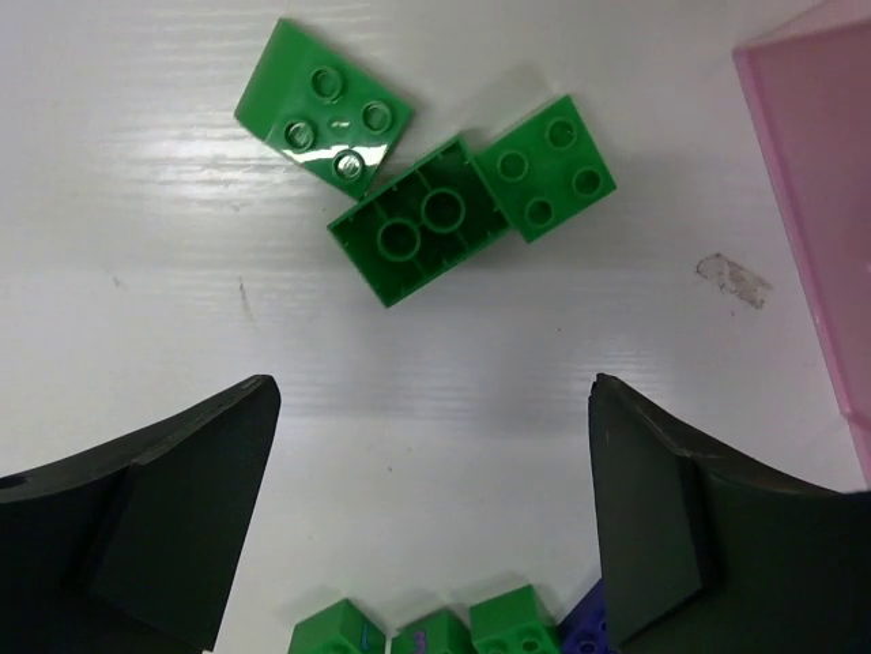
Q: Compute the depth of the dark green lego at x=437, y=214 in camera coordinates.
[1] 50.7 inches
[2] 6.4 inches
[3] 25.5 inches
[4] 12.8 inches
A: 2
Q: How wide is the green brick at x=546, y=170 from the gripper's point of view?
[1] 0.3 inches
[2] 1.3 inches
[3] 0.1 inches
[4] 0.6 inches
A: 2
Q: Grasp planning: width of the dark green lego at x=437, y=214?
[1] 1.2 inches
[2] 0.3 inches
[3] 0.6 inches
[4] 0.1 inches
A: 1
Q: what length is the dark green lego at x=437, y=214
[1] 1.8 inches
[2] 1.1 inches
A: 1
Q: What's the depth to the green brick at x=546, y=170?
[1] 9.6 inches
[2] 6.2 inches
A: 2
